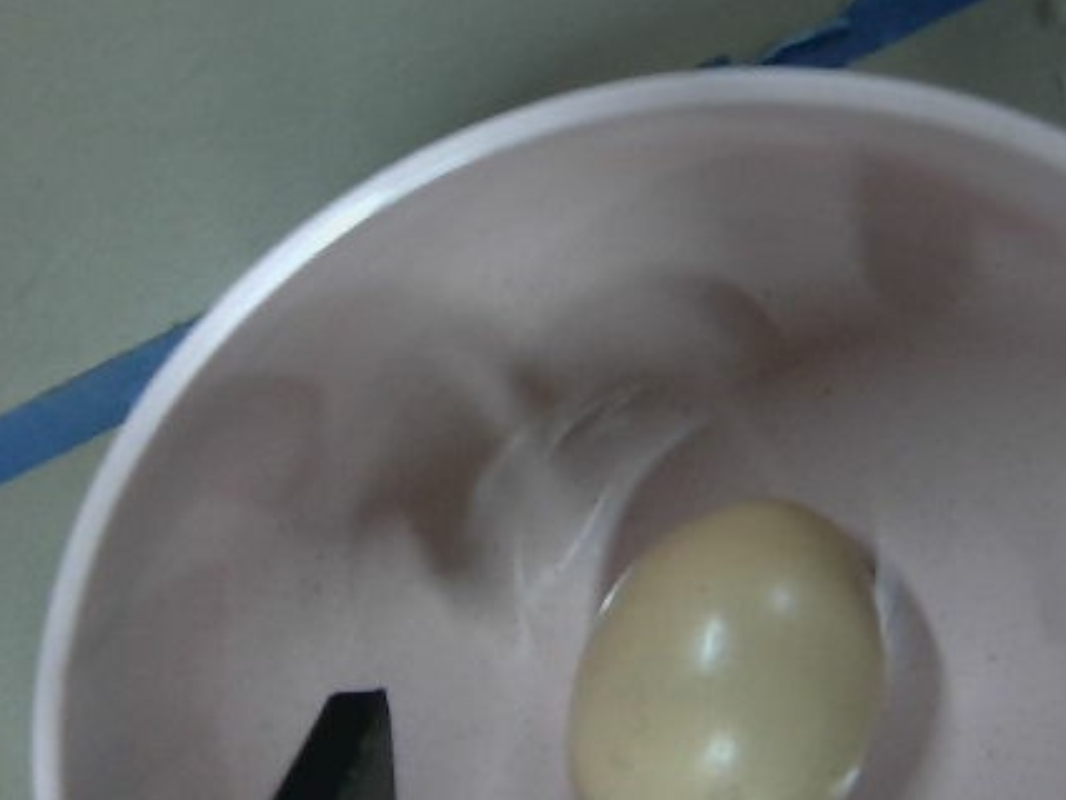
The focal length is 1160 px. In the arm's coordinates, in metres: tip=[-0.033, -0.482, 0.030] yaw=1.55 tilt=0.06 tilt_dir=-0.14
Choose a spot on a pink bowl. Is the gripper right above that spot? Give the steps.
Pink bowl: at (964, 324)
Going straight down, the gripper lands at: (731, 718)
Offset right in the picture ≈ 0.033 m
Offset up in the picture ≈ 0.055 m
Picture right, in the arm's axes = (cos(yaw), sin(yaw)) = (cos(1.55), sin(1.55)) = (0.021, 1.000)
Picture up, in the arm's axes = (-sin(yaw), cos(yaw)) = (-1.000, 0.021)
Move = offset right * picture right + offset up * picture up = 0.033 * (0.021, 1.000) + 0.055 * (-1.000, 0.021) = (-0.054, 0.034) m
New position = tip + move = (-0.033, -0.482) + (-0.054, 0.034) = (-0.087, -0.448) m
Distance to move = sqrt((-0.054)^2 + 0.034^2) = 0.064 m
Lined up (within 0.02 m)? 0.064 >= 0.02, so no
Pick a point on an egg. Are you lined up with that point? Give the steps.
Egg: at (728, 688)
Going straight down, the gripper lands at: (731, 718)
Offset right in the picture ≈ 0.000 m
Offset up in the picture ≈ 0.007 m
Picture right, in the arm's axes = (cos(yaw), sin(yaw)) = (cos(1.55), sin(1.55)) = (0.021, 1.000)
Picture up, in the arm's axes = (-sin(yaw), cos(yaw)) = (-1.000, 0.021)
Move = offset right * picture right + offset up * picture up = 0.000 * (0.021, 1.000) + 0.007 * (-1.000, 0.021) = (-0.007, 0.000) m
New position = tip + move = (-0.033, -0.482) + (-0.007, 0.000) = (-0.040, -0.482) m
Distance to move = sqrt((-0.007)^2 + 0.000^2) = 0.007 m
Lined up (within 0.02 m)? 0.007 < 0.02, so yes
